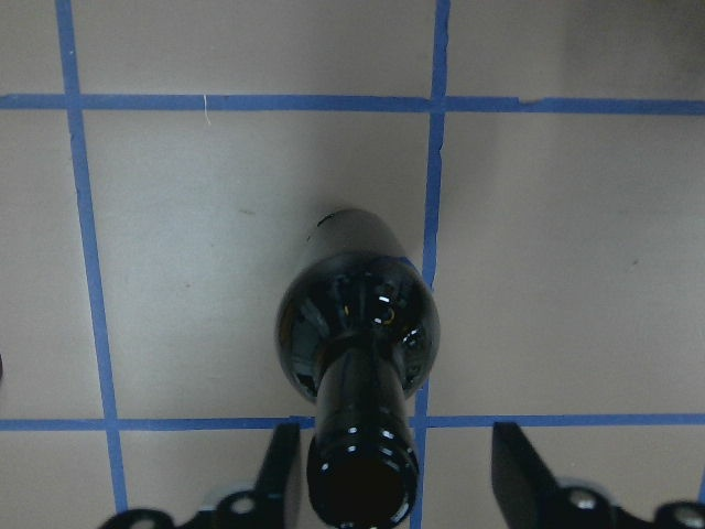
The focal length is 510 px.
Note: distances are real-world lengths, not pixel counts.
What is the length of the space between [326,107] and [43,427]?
32.6 cm

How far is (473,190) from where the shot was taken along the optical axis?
355 mm

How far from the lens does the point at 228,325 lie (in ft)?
1.237

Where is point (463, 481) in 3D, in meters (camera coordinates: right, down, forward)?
(0.086, 0.177, 0.416)

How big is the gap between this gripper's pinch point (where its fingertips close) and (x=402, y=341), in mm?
49

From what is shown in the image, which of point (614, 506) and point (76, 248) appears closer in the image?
point (614, 506)

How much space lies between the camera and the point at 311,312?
0.203 m

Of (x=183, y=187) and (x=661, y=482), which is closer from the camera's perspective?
(x=183, y=187)

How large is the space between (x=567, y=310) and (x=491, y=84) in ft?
0.569

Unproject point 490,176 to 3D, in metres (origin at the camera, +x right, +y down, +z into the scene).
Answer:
(0.092, -0.060, 0.354)

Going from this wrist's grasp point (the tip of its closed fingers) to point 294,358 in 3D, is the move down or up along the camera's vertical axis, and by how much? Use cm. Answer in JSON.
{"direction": "up", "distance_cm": 2.0}

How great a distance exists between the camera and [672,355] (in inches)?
15.43

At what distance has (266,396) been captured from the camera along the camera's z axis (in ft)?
1.287

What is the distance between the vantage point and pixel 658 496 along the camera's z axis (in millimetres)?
425

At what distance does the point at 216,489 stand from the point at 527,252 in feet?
0.988

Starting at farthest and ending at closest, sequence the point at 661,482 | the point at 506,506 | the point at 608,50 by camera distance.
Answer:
the point at 661,482
the point at 608,50
the point at 506,506

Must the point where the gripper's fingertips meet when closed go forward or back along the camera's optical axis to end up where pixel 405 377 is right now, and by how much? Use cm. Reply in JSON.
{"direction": "forward", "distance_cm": 4.4}

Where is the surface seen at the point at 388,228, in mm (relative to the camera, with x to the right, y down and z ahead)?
(21, -24, 353)

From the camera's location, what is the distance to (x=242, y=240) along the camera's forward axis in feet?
1.184

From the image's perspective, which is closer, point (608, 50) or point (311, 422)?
point (608, 50)

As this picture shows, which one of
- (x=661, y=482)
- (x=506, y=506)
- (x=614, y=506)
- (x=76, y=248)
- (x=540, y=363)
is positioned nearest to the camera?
(x=614, y=506)

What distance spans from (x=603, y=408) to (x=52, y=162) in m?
0.444

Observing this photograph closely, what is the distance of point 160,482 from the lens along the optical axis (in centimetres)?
40.9

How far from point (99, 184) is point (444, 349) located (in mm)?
273

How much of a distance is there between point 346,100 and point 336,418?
0.805ft

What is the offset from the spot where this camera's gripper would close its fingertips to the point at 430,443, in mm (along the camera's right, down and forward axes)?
(46, 85, 245)

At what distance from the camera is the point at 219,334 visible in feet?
1.242
